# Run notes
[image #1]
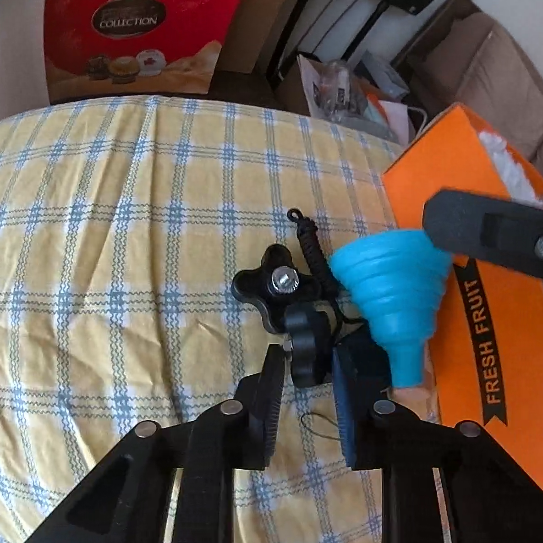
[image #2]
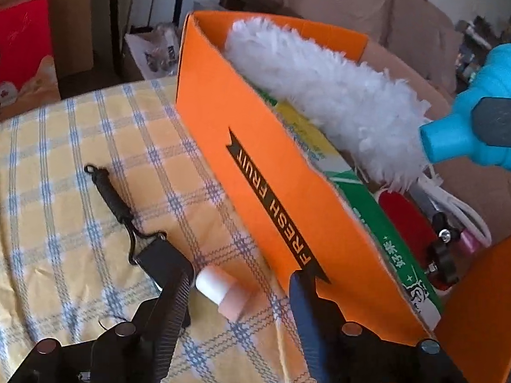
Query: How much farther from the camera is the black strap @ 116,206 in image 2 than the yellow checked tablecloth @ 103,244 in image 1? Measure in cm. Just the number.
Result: 5.3
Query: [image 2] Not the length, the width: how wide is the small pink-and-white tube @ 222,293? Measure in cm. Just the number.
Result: 1.8
